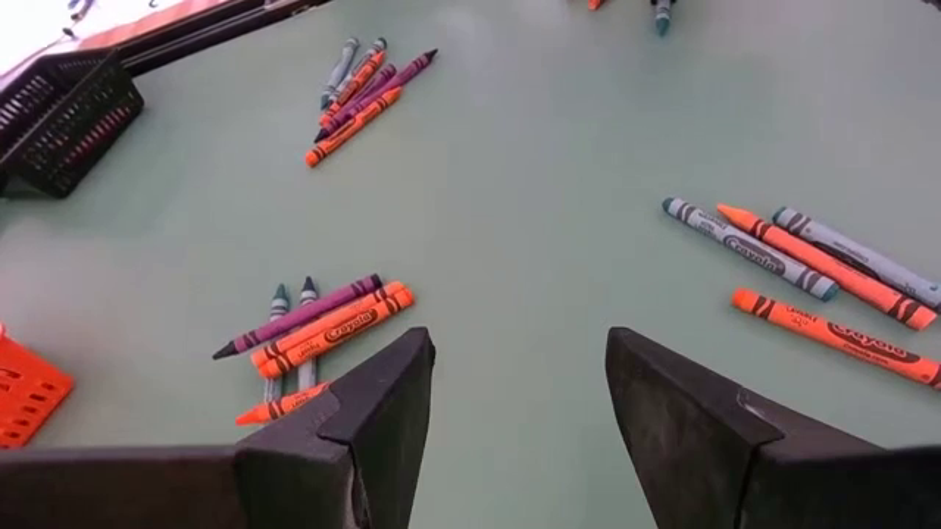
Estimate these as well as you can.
Which lateral direction decreases the gripper's distance from the blue-grey crayon at (802,276)?
right

If the orange crayon at (871,291) stays put, which way does the purple-pink crayon at (360,287) go to reach it, right or left?
right

After the gripper moves 3 inches in its pointing direction, are the fingertips beyond the point level with the blue-grey crayon at (802,276)?
no

